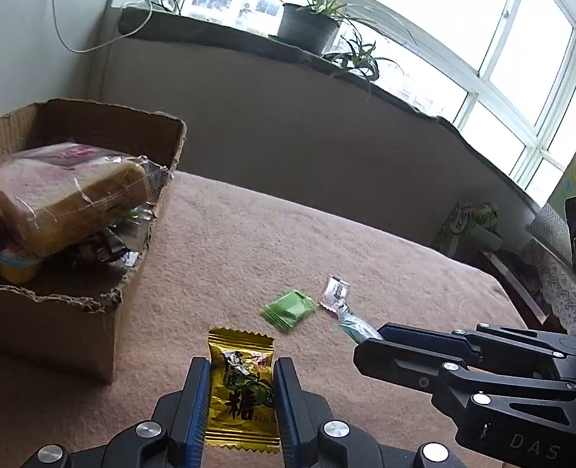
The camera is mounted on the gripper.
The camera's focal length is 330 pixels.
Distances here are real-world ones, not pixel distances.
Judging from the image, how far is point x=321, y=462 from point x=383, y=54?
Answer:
1745 mm
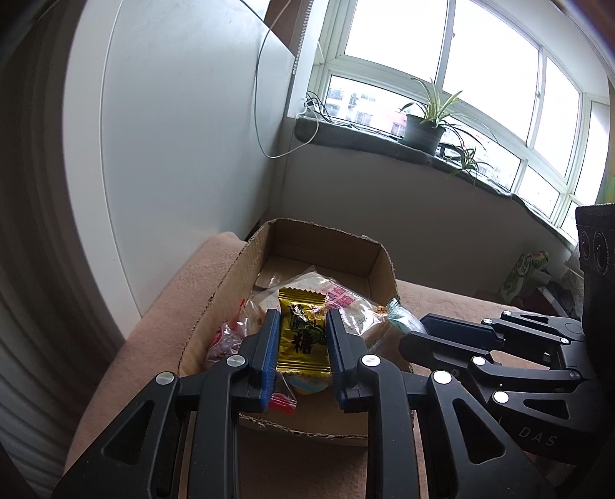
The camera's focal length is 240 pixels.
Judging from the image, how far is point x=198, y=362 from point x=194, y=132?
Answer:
259 mm
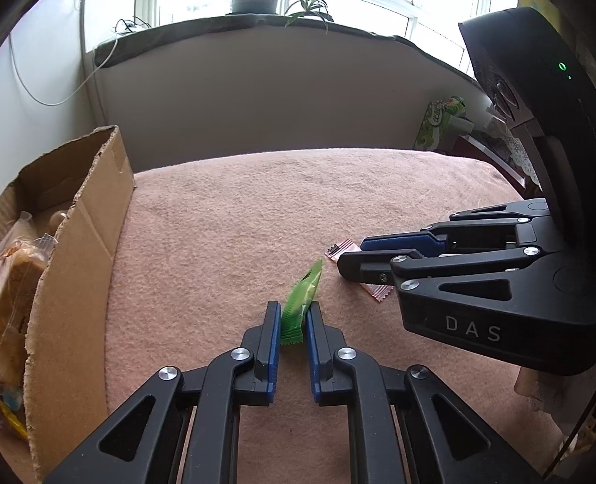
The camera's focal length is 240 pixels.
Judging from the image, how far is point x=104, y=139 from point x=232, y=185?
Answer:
133 mm
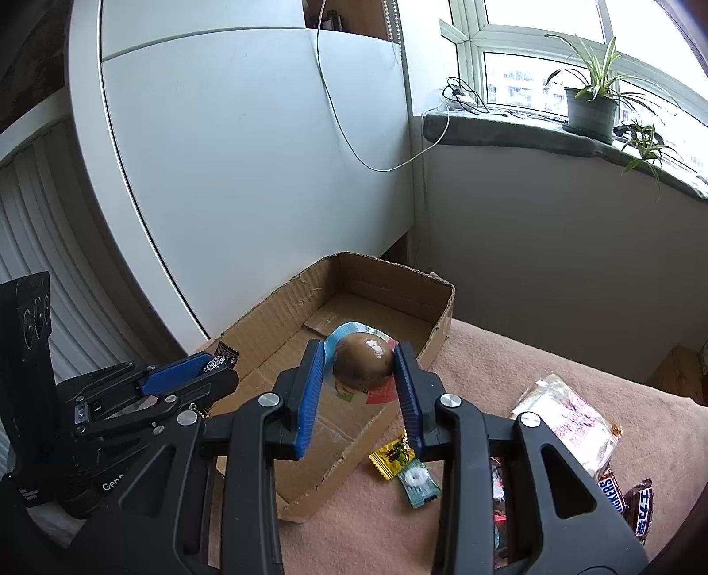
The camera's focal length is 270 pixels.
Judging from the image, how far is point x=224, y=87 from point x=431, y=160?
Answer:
533 mm
